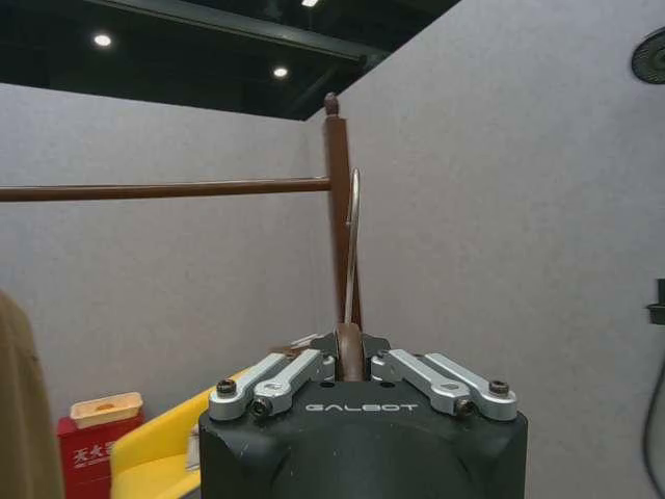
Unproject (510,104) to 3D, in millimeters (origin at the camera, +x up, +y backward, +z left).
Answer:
(374, -1015, -459)

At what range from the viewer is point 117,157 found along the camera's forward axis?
63.90 inches

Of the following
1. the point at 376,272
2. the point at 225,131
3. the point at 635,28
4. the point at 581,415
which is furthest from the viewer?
the point at 225,131

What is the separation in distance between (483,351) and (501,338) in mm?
76

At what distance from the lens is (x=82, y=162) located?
1562 mm

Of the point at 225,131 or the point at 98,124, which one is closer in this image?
the point at 98,124

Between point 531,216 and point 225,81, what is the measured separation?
136.87 inches

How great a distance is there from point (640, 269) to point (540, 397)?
390mm

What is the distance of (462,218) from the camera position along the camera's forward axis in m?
1.170

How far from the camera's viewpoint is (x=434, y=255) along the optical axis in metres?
1.277

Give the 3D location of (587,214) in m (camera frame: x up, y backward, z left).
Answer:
(0.083, -0.868, -0.558)

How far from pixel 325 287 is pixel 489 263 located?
40.96 inches

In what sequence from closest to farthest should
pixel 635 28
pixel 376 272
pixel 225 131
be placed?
pixel 635 28, pixel 376 272, pixel 225 131

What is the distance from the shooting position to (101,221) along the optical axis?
1580mm

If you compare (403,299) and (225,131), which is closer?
(403,299)

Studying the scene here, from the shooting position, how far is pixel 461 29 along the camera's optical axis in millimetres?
1141

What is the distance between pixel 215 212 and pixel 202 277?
28.9 cm

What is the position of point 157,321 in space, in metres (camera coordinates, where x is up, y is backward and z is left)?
(-0.281, -1.659, 0.698)

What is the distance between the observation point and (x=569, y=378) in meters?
0.925

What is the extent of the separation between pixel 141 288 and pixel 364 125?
1.099m

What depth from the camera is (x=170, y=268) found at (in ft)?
5.556

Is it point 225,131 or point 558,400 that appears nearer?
point 558,400

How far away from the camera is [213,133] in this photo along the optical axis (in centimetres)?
182.0
